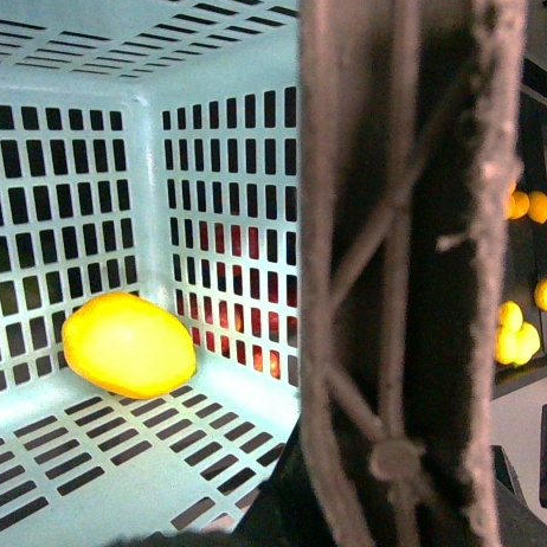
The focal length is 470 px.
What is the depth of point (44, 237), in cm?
28.4
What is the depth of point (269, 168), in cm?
26.4
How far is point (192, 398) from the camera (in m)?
0.307
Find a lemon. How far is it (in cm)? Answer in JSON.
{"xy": [129, 345], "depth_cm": 29.0}
